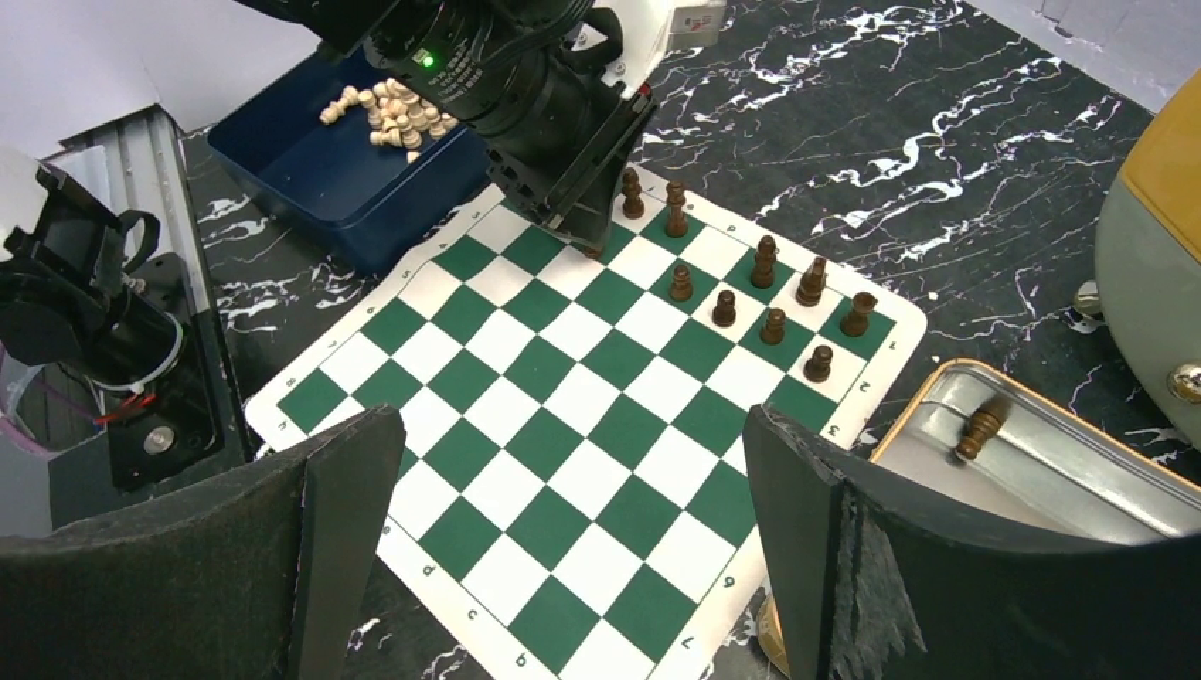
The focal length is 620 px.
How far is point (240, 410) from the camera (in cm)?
42.6
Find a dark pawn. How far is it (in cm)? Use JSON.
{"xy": [823, 354], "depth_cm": 36.5}
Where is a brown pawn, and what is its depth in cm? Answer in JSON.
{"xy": [853, 325], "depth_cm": 39.1}
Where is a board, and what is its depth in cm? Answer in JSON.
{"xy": [568, 541], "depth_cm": 35.0}
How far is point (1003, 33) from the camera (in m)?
0.534
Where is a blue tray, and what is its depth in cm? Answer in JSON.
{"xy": [343, 190], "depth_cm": 51.8}
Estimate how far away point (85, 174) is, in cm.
56.8
